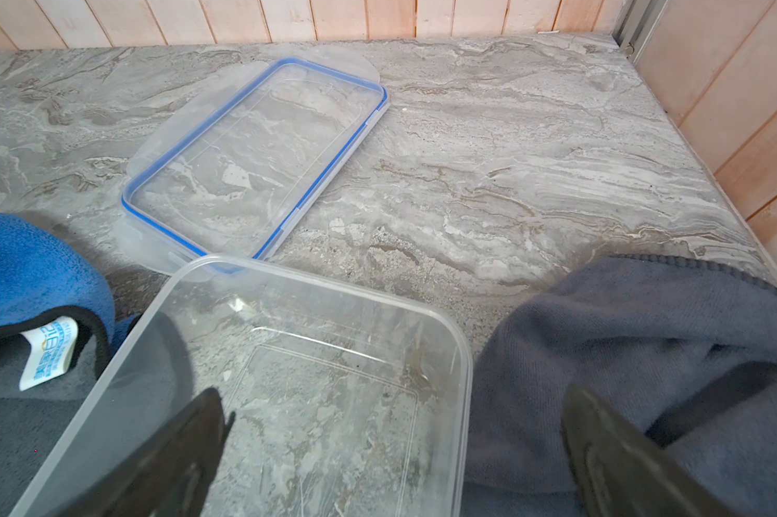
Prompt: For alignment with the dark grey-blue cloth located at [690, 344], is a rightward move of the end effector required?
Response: Yes.

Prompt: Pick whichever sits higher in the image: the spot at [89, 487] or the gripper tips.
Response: The gripper tips.

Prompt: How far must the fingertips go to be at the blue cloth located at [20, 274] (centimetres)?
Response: 31.9cm.

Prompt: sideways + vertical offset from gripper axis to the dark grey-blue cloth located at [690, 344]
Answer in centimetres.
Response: 13.6cm right, then 3.8cm down.

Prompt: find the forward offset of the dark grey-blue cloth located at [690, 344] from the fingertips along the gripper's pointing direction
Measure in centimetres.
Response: 5.8cm.

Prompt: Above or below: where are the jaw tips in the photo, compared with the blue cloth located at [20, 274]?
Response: Below.

